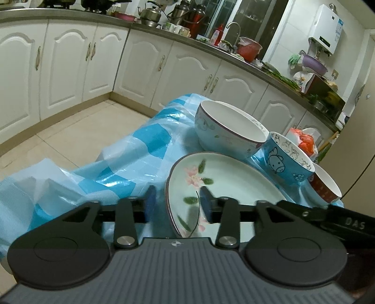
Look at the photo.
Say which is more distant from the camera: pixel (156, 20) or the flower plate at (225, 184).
pixel (156, 20)

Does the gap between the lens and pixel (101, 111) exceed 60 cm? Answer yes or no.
yes

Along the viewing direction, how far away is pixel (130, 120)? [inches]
~50.0 in

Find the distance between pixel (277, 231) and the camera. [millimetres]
~60 mm

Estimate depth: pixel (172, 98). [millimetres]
~1302 mm

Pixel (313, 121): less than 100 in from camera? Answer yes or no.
yes

